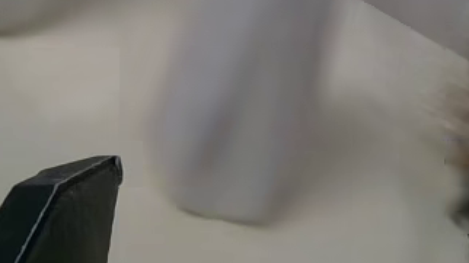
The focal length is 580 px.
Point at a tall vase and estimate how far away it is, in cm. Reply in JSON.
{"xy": [235, 116], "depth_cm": 23.6}
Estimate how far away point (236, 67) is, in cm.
21.9
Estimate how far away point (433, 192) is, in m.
0.320
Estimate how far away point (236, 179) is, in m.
0.266
